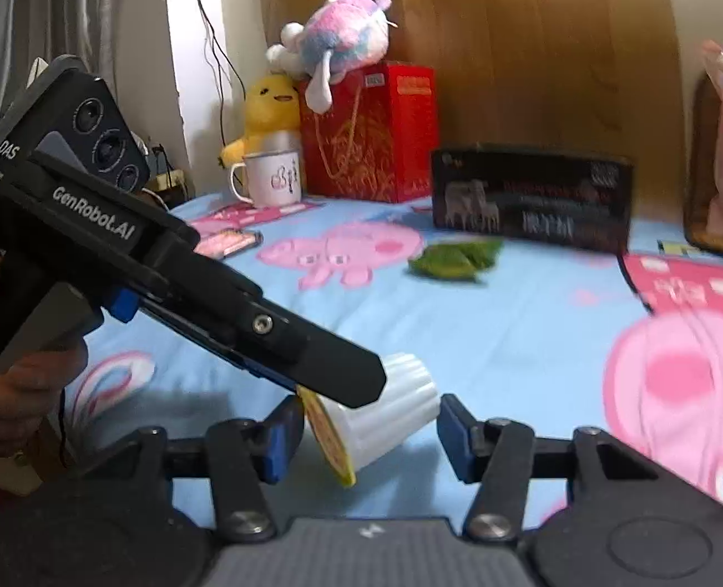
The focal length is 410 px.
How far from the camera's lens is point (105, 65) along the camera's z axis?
0.83 m

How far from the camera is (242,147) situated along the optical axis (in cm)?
61.7

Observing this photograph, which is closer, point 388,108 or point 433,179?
point 433,179

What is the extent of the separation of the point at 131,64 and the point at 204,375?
972 millimetres

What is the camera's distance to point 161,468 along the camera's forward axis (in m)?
0.07

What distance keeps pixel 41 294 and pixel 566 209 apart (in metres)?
0.36

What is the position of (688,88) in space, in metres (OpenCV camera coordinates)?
(0.394, -0.254, 0.329)

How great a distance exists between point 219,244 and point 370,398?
349 mm

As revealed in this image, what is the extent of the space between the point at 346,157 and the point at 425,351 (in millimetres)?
426

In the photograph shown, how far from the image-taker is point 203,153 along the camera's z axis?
81.4cm

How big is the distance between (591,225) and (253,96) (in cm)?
54.7

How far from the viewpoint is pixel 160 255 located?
0.308 feet

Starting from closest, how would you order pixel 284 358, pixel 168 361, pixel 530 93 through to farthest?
pixel 284 358, pixel 168 361, pixel 530 93

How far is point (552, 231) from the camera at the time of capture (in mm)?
331

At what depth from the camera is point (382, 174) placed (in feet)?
1.77

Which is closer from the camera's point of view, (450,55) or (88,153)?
(88,153)

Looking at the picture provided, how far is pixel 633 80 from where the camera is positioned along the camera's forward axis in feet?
1.21

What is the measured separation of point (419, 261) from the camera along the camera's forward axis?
0.32m

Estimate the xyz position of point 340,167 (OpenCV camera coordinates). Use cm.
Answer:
(-3.2, -18.7, 58.7)

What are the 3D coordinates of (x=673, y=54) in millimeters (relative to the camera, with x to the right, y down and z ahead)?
(367, -288, 314)

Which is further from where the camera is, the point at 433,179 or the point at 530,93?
the point at 530,93

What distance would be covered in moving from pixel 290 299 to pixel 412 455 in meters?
0.17

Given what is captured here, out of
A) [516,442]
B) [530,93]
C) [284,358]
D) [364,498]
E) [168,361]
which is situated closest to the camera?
[516,442]
